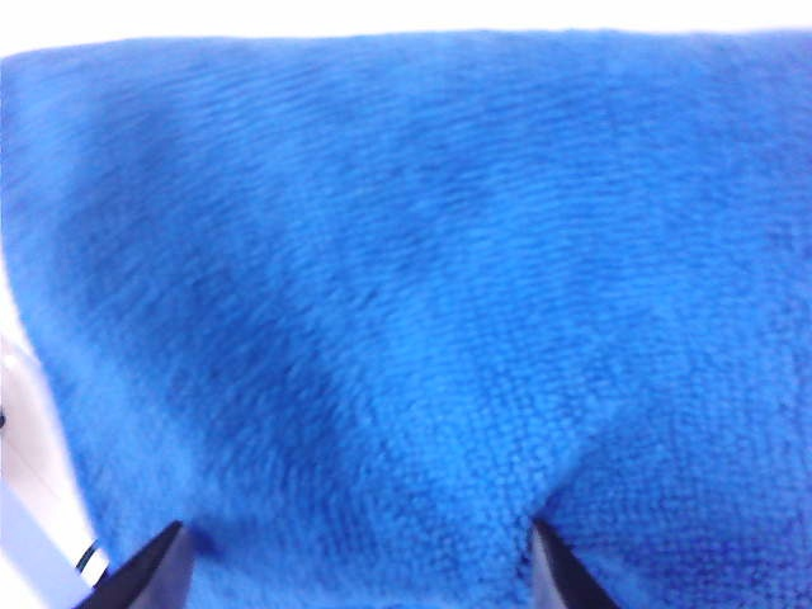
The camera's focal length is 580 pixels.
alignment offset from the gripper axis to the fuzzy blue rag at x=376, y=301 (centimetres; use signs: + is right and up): [0.2, 3.0]
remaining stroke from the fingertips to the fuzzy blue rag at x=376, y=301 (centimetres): 2.3
